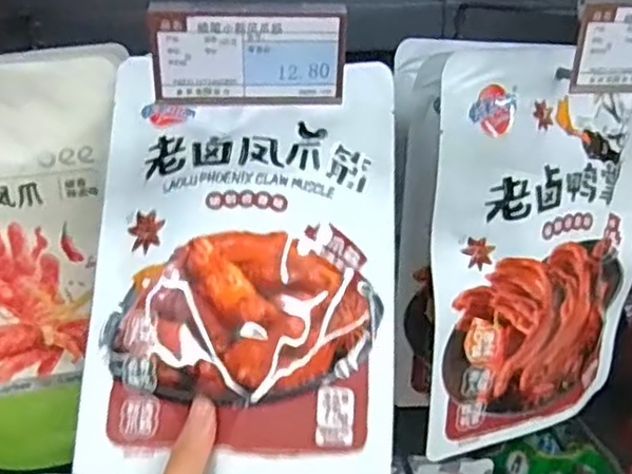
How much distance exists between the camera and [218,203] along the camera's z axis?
1.239ft

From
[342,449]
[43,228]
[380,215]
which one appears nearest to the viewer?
[342,449]

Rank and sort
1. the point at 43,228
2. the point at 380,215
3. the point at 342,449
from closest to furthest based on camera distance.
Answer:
the point at 342,449 < the point at 380,215 < the point at 43,228

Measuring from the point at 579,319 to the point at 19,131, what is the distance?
365mm

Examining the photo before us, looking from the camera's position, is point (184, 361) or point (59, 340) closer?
point (184, 361)

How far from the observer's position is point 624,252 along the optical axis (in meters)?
0.494

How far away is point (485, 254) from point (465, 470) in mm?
245

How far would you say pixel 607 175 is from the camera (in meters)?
0.457

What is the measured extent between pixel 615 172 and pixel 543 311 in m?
0.106

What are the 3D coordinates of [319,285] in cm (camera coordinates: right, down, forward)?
(0.2, 2.5, 37.0)

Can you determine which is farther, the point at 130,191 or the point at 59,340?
the point at 59,340

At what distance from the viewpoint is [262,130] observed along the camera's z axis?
398 millimetres

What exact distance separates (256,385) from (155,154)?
0.464ft

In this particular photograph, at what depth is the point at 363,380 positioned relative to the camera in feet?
1.202

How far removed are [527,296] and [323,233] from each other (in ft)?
0.460

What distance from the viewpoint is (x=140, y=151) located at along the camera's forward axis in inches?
15.85

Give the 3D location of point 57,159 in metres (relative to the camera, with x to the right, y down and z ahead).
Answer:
(-0.152, -0.045, 0.427)

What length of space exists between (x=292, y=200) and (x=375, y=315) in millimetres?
74

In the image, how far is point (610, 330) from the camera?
520 millimetres

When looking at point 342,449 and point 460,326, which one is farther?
point 460,326

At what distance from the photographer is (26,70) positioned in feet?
1.378

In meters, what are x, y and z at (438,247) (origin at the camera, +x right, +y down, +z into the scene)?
(0.071, 0.006, 0.416)

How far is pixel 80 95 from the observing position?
42.5 centimetres
